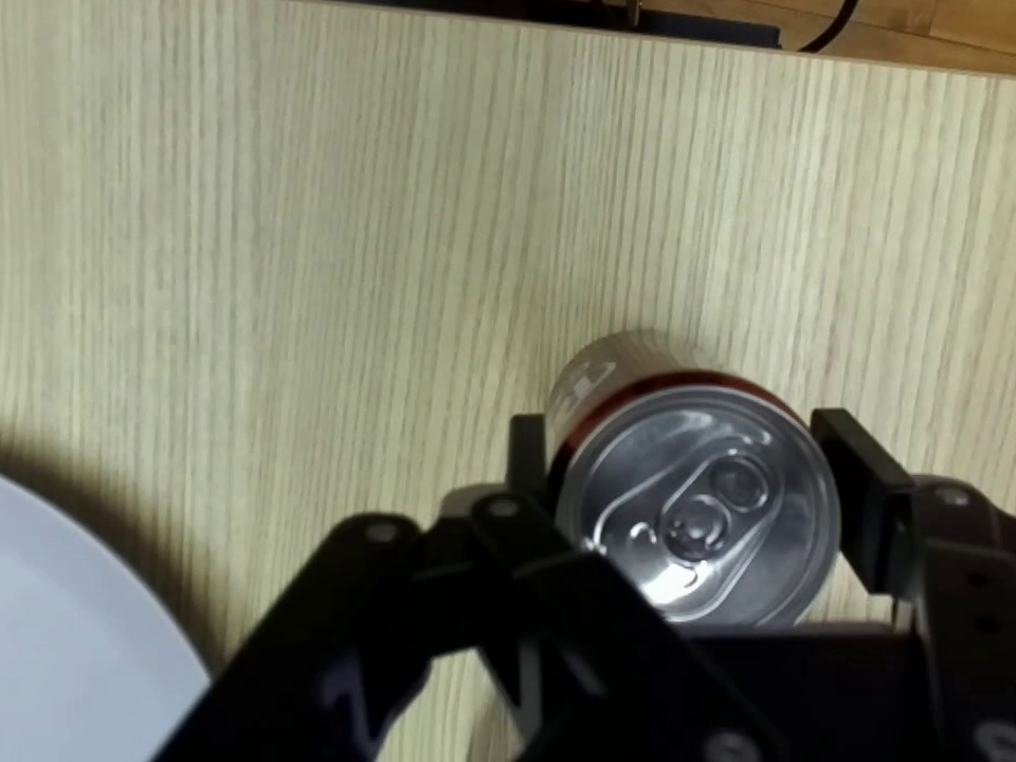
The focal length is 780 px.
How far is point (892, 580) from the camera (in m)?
0.133
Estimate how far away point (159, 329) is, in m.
0.253
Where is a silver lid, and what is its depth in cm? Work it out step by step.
Location: (697, 495)
Opposite edges: (611, 416), (817, 592)
Size in pixels = √((817 - 611)² + (592 - 416)²) = 271 px
Real size ≈ 5.3 cm
Depth = focal length · real size / size in pixels = 780 · 5.3 / 271 = 15.3 cm
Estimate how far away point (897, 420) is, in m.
0.255
